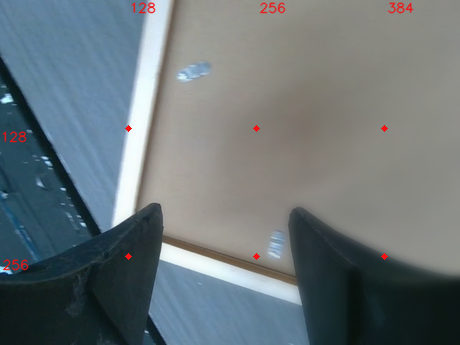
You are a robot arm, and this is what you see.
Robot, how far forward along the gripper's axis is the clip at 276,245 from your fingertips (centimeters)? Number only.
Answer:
2.8
